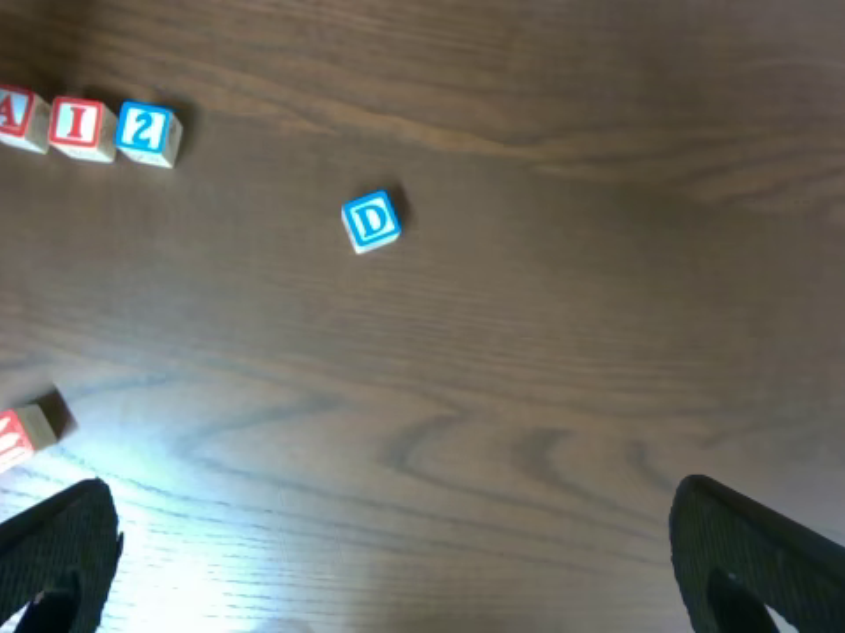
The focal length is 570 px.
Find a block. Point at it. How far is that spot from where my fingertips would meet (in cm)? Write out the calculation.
Where the fingertips would meet: pixel (384, 523), depth ≈ 9.5 cm
Block: pixel (150, 130), depth ≈ 35.2 cm
Ahead = object depth - fingertip depth = 35.2 - 9.5 = 25.7 cm
Right of the fingertips ≈ -14.5 cm
Down from the fingertips ≈ -14.8 cm
Distance = √(ahead² + right² + down²) = √(25.7² + (-14.5)² + (-14.8)²) = 33.0 cm
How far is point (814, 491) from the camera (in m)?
0.414
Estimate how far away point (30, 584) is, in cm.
7.5
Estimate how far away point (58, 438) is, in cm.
37.0
